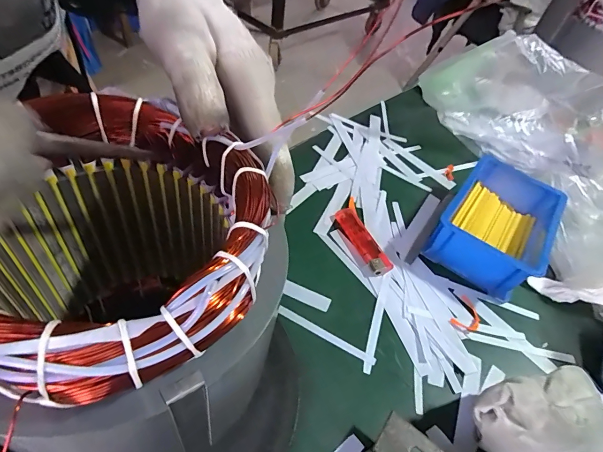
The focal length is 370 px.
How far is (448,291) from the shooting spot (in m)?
0.358

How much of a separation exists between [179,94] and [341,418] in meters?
0.239

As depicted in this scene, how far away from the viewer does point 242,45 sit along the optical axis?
0.608 feet

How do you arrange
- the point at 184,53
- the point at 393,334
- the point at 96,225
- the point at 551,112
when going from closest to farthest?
the point at 184,53 < the point at 96,225 < the point at 393,334 < the point at 551,112

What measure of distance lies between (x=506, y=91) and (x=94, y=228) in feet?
2.087

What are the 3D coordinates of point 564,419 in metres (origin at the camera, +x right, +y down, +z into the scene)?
(0.168, 0.124, 0.235)

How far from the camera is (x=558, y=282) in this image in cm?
37.6

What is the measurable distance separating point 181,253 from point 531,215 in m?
0.386

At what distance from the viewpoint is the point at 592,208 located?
1.335ft

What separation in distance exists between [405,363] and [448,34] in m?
2.432

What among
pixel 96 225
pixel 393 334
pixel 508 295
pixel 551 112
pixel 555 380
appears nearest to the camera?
pixel 96 225

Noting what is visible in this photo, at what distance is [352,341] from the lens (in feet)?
1.005

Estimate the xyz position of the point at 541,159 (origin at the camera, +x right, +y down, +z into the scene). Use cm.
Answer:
(32.0, -8.9, 50.0)

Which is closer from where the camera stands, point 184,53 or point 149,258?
point 184,53

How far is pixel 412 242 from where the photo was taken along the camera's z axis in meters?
0.394

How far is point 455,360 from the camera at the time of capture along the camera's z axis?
30.8 centimetres

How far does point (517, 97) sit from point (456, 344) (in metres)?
0.456

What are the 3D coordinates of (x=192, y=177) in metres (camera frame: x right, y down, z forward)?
(-0.058, -0.026, 0.196)

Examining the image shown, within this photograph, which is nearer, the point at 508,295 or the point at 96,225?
the point at 96,225

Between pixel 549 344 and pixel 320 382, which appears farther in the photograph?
pixel 549 344

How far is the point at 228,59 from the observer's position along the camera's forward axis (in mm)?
184

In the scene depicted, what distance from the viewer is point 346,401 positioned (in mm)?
274

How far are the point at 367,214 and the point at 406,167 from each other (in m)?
0.116
